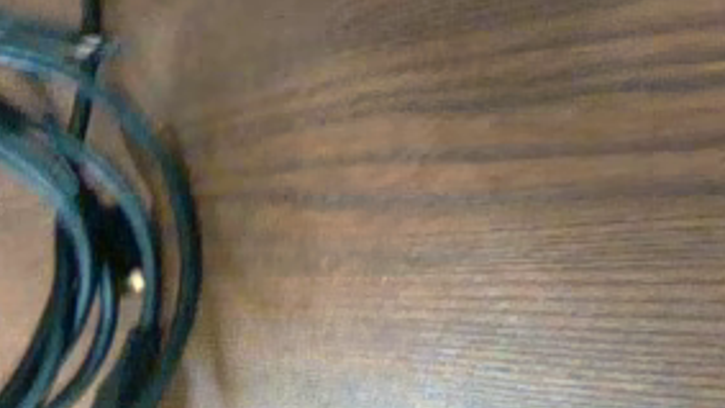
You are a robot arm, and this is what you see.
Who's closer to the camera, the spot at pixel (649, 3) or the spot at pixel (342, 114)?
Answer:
the spot at pixel (649, 3)
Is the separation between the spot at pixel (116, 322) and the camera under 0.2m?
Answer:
no
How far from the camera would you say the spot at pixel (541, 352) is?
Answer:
0.170m
